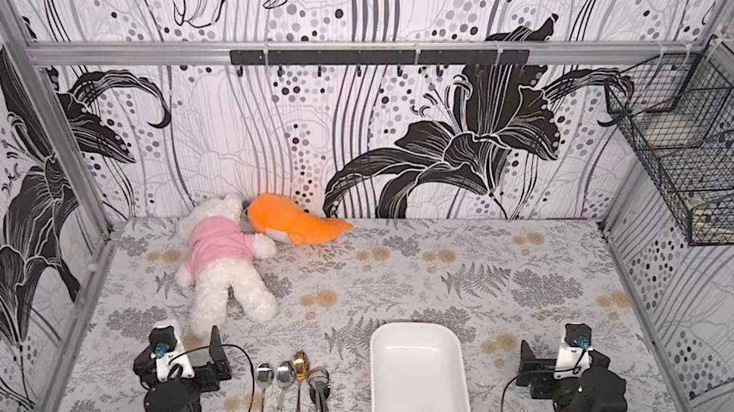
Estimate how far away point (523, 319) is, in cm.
106.8
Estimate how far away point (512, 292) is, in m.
1.116
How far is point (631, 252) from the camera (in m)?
1.209
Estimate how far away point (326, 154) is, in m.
1.140
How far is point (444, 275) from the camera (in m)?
1.139
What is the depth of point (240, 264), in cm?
105.5
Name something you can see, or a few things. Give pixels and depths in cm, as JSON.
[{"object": "wooden handled silver spoon", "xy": [286, 372], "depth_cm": 97.4}, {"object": "iridescent gold spoon", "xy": [300, 365], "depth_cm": 98.9}, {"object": "long silver spoon", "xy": [266, 373], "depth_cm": 97.8}, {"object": "white rectangular storage box", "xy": [419, 401], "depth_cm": 94.4}, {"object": "orange plush toy", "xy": [275, 214], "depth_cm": 116.9}, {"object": "white plush bear pink shirt", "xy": [220, 258], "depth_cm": 104.9}]
